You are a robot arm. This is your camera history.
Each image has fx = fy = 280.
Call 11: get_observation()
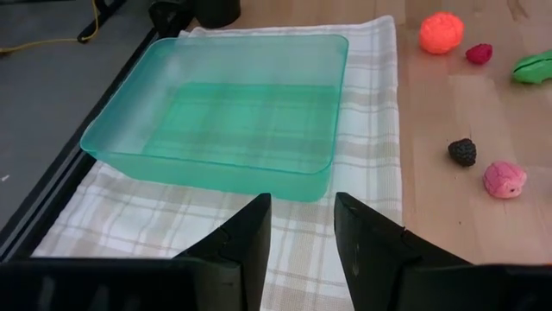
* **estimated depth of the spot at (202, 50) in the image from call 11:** 14.5 in
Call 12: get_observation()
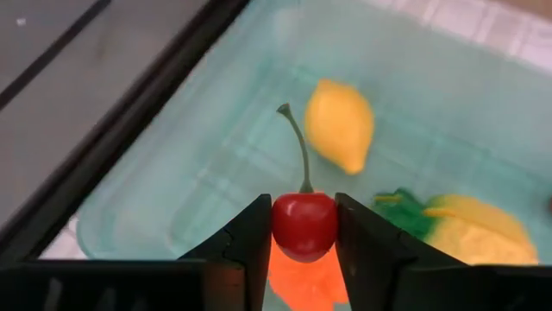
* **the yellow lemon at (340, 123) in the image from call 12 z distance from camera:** 6.5 in
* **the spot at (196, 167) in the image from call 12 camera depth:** 7.8 in
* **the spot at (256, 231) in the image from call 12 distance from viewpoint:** 2.9 in
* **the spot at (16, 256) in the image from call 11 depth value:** 11.5 in
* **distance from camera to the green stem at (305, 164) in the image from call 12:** 7.7 in
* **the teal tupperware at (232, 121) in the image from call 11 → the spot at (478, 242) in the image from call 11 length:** 11.1 in
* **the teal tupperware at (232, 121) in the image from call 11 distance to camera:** 13.9 in
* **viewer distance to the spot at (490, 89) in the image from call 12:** 8.4 in
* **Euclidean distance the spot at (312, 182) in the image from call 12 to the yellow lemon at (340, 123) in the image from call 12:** 1.9 in
